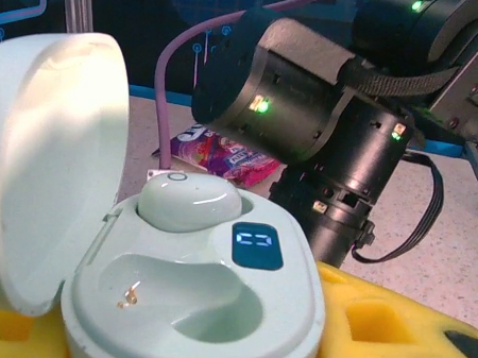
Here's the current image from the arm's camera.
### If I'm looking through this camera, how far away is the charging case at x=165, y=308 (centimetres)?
6.0 cm

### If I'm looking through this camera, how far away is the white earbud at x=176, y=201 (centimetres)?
7.8 cm

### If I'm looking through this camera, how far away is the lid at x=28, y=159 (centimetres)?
6.5 cm

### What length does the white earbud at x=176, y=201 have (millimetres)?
20 mm

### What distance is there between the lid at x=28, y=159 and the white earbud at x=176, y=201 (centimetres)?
2.8 cm

